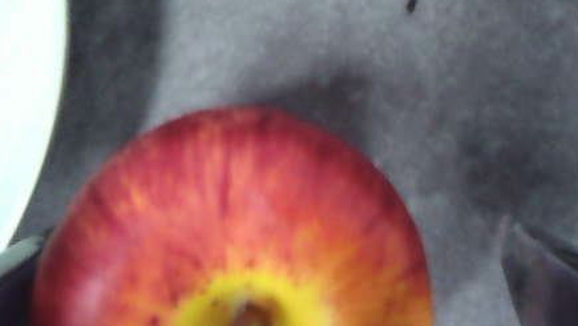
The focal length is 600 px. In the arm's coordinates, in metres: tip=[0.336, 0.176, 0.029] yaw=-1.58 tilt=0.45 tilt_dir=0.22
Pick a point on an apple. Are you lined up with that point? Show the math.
Apple: pixel (235, 266)
Going straight down, the gripper lands at: (297, 233)
Gap right in the image ≈ -0.004 m
Gap up in the image ≈ 0.001 m
Image right, in the arm's axes = (cos(yaw), sin(yaw)) = (cos(-1.58), sin(-1.58)) = (-0.009, -1.000)
Image up, in the arm's axes = (-sin(yaw), cos(yaw)) = (1.000, -0.009)
Move = gap right × image right + gap up × image up = -0.004 × (-0.009, -1.000) + 0.001 × (1.000, -0.009) = (0.001, 0.004) m
Target = tip + move = (0.336, 0.176) + (0.001, 0.004) = (0.337, 0.180) m
Length of the move = √(0.001² + 0.004²) = 0.004 m
Lined up (within 0.02 m)? 0.004 < 0.02, so yes
